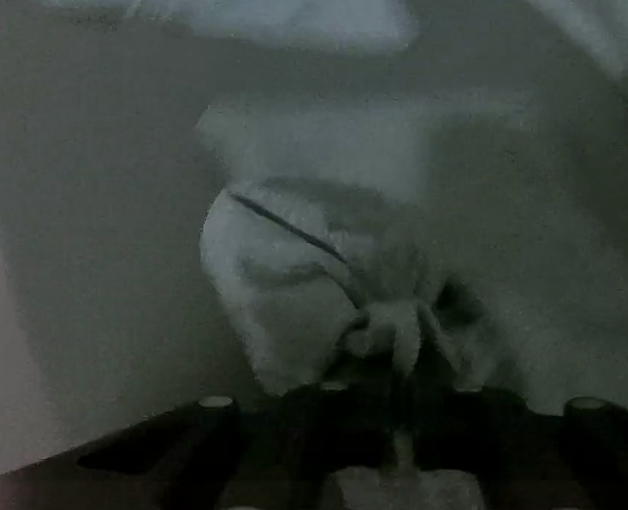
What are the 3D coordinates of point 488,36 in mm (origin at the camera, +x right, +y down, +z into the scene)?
(123, -160, 366)

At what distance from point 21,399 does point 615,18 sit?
1.534 ft

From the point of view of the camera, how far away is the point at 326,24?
31.7 centimetres

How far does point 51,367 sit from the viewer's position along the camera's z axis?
0.606 ft

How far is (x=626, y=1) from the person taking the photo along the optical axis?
0.347m

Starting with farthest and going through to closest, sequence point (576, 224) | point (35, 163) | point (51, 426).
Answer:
point (576, 224) > point (35, 163) > point (51, 426)

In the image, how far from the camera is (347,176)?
0.857 ft

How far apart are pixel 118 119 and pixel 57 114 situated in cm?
3.2

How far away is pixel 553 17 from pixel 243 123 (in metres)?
0.317

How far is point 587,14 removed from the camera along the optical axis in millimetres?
402

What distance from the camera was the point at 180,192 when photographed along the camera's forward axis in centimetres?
23.5

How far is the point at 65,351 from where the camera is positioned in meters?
0.189

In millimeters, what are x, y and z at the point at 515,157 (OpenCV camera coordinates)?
(114, -56, 298)

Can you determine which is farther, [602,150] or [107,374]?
[602,150]

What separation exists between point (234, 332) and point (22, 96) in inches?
6.41

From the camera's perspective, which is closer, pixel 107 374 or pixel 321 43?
pixel 107 374

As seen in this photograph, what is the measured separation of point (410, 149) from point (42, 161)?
0.600 feet

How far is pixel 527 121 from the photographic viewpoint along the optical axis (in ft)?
1.048

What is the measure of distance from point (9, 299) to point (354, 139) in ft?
0.587

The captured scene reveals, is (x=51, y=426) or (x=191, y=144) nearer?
(x=51, y=426)

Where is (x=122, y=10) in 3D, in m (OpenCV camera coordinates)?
(-0.116, -0.138, 0.286)

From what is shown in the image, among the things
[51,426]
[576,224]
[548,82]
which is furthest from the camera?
[548,82]

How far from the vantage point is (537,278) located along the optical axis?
0.253 m
